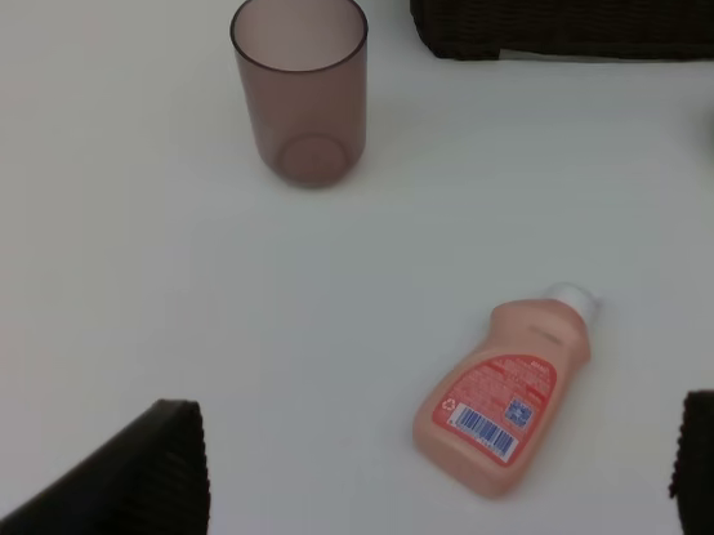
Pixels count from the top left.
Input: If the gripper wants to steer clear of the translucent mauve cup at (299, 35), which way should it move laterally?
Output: Right.
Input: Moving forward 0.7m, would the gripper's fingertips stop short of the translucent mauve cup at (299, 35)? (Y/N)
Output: N.
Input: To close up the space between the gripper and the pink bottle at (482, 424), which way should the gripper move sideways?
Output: Right.
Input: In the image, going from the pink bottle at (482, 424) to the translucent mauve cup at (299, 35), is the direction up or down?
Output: Up.
